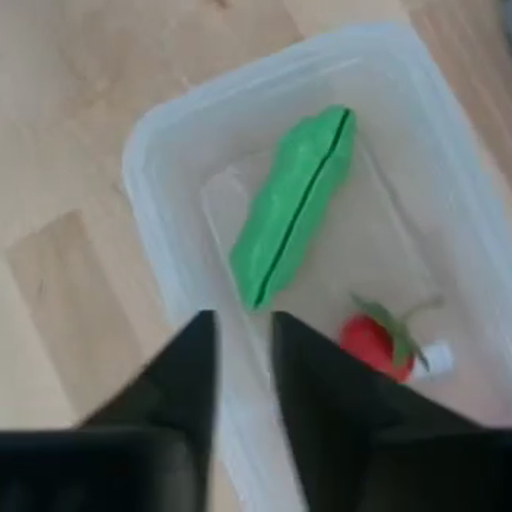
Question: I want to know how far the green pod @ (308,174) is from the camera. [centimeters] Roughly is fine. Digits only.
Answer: 19

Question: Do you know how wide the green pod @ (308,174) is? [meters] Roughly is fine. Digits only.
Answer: 0.03

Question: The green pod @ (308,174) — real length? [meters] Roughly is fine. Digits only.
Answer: 0.09

